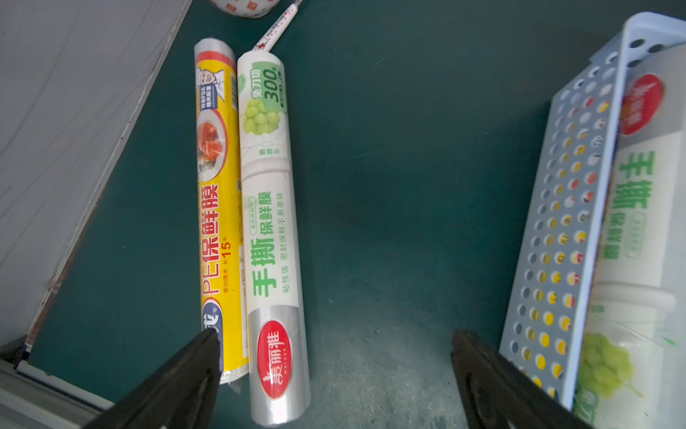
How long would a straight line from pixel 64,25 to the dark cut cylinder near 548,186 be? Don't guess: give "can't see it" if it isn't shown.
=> can't see it
Locate a white-and-green roll and estimate the distance from the camera (cm). Don't guess: give "can't see it" if it isn't shown.
=> 268,222, 19.9 centimetres
Guess how far pixel 485,156 is from the lens.
=> 25.5 centimetres
Locate a yellow roll with one point. Don't guess: give "can't see it" if it isn't shown.
=> 217,208
Any idea how far pixel 104,185 is from pixel 392,67?
=> 34.4 centimetres
